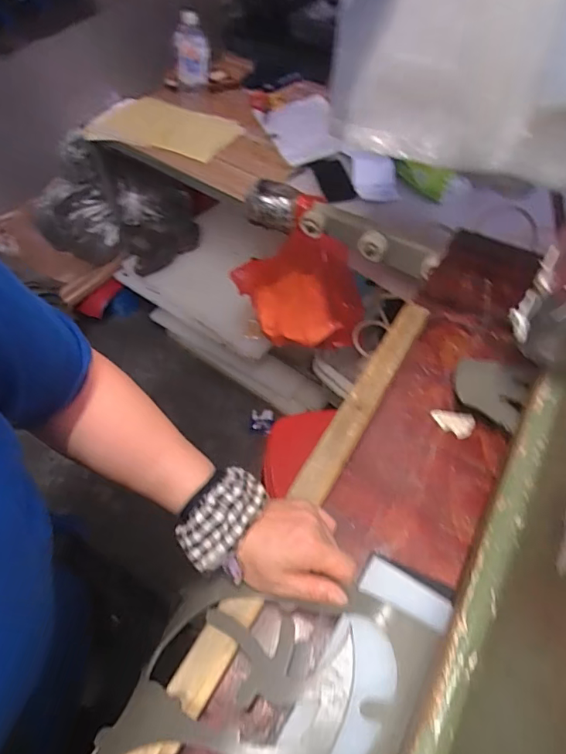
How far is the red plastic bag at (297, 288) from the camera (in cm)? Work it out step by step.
Opposite edges: (235, 285), (356, 285)
Actual size ≈ 26.2 cm
Size in pixels = 356 − 235 = 121 px
Focal length ≈ 490 px
Depth = focal length × actual size / size in pixels = 490 × 26.2 / 121 = 106.1 cm
